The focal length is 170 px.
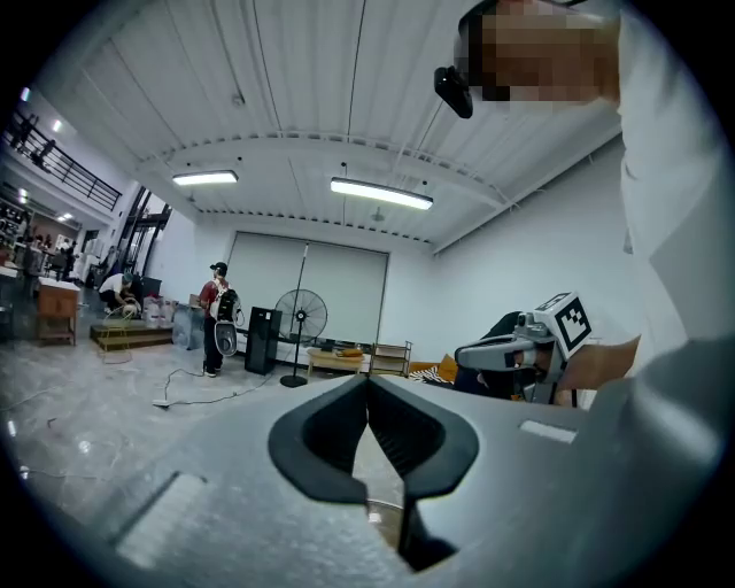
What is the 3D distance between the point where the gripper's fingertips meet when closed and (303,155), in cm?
225.7

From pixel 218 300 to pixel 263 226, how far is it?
2186 mm

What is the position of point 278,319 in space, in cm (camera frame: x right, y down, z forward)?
(-153.4, 53.3, 284.1)

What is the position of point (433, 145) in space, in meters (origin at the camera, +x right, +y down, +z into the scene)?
(0.713, -1.523, 1.441)

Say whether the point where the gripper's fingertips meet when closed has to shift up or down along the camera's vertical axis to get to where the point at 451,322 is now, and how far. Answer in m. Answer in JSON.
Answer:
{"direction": "down", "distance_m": 0.535}

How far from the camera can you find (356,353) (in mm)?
3032

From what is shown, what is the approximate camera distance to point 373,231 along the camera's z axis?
3.761 meters

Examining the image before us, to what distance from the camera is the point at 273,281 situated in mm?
3501

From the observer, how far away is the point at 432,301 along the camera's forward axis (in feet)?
12.235

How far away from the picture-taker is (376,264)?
12.748 feet

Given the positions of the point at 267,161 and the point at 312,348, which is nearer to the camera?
the point at 267,161

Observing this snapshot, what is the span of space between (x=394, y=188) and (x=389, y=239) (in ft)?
6.522

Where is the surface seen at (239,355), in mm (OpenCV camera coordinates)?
(-2554, 1336, 2932)

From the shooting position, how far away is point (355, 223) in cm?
350.0

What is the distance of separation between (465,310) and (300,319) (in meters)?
2.669

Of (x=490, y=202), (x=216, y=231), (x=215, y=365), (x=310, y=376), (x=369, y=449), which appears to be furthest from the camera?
(x=216, y=231)

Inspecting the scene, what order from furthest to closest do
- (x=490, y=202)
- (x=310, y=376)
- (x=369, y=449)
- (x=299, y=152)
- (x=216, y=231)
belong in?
1. (x=216, y=231)
2. (x=310, y=376)
3. (x=490, y=202)
4. (x=299, y=152)
5. (x=369, y=449)

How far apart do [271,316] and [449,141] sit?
10.800 ft

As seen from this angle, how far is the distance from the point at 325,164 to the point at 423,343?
3.684m

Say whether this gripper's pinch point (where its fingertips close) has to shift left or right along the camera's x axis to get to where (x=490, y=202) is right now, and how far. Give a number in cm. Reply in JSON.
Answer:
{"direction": "right", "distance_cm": 159.2}

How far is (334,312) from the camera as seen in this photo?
3631mm

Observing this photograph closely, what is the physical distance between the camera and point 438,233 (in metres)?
3.341

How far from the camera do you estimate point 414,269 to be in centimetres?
379.1

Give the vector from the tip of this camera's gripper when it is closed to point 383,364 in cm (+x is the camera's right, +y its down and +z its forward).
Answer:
(33.6, 144.3, 316.9)

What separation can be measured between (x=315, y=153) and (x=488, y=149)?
1.850m

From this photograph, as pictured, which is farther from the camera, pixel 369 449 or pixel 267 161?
pixel 267 161

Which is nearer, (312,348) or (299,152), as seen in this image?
(299,152)
